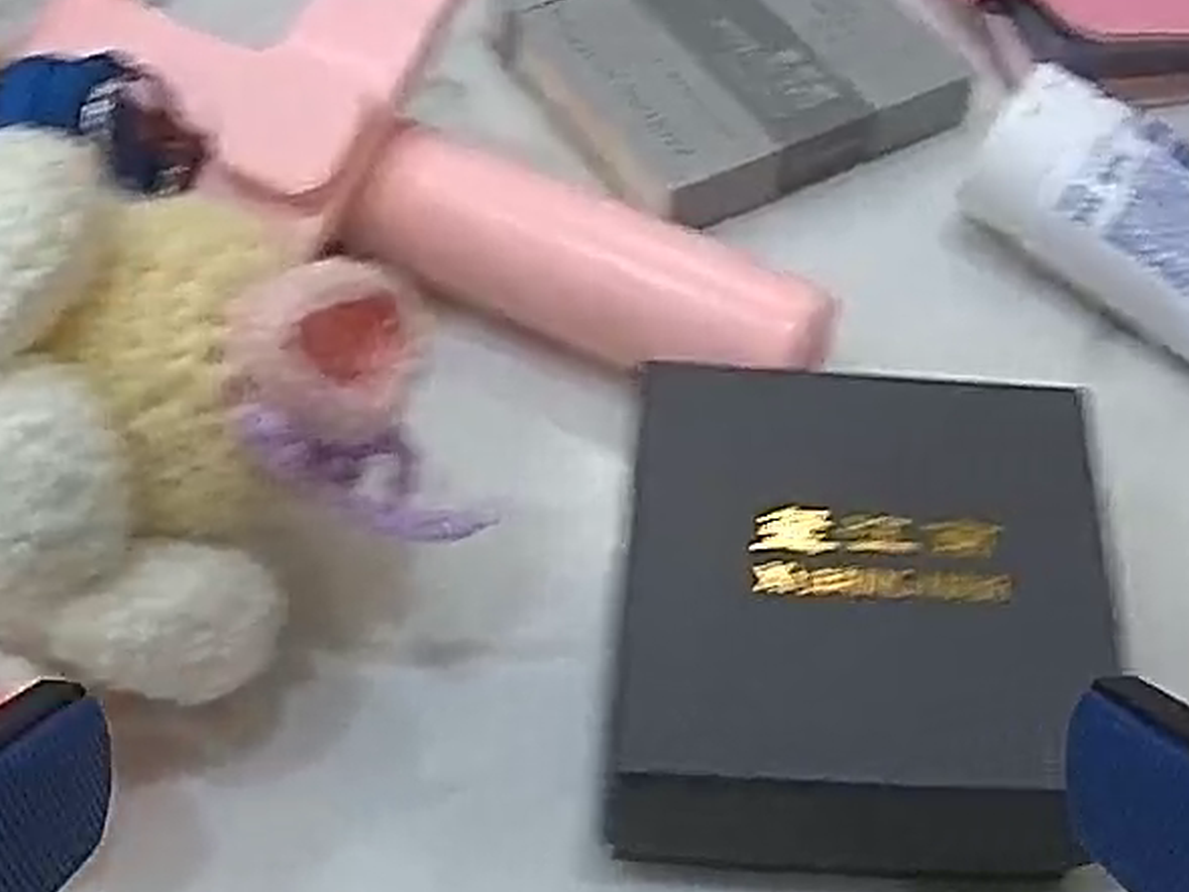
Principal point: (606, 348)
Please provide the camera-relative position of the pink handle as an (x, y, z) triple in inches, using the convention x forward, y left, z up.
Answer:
(10.9, 0.9, 1.1)
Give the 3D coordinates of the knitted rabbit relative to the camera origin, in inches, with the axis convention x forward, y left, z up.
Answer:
(7.2, 3.0, -0.5)
